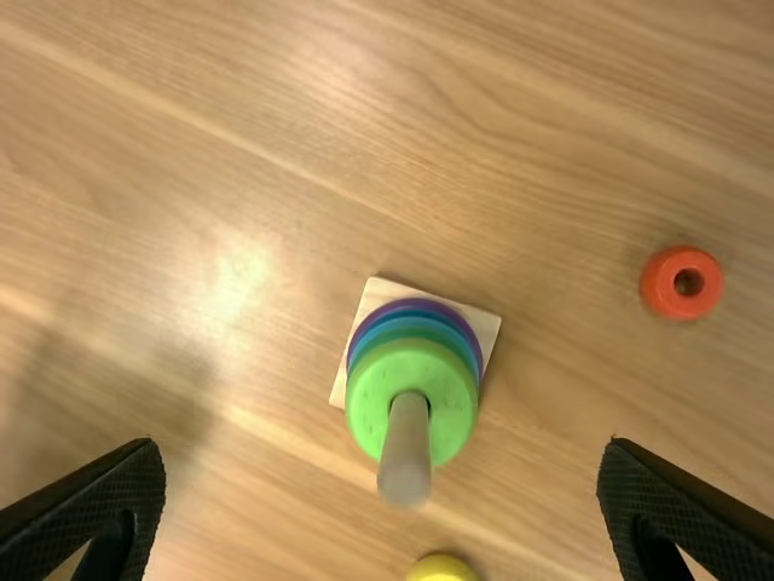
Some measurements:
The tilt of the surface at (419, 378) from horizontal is 6 deg.
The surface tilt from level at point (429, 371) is 6 deg.
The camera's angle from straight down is 4 deg.
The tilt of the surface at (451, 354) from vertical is 14 deg.
